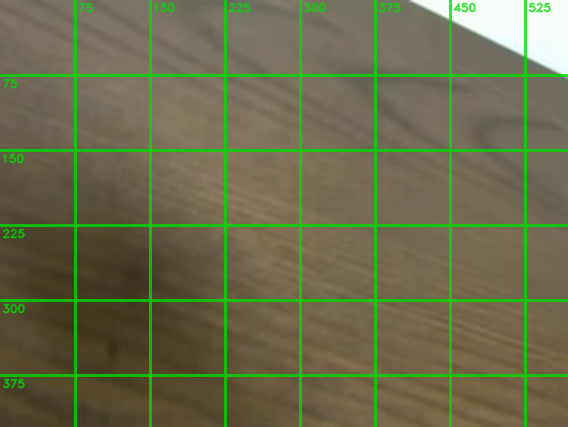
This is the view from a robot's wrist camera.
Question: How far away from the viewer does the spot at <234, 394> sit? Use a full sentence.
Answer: The distance from the camera to the spot at <234, 394> comes out to 12.9 in.

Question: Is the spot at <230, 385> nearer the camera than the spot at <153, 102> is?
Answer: Yes

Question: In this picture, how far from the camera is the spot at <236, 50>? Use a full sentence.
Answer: Along the camera's viewing axis, the spot at <236, 50> is 17.6 in out.

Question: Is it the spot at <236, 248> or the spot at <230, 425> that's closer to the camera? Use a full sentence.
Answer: In this photo, of the spot at <236, 248> and the spot at <230, 425>, the one closer to the camera is the spot at <230, 425>.

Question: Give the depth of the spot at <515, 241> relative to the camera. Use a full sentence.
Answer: Relative to the camera, the spot at <515, 241> sits at a depth of 18.0 in.

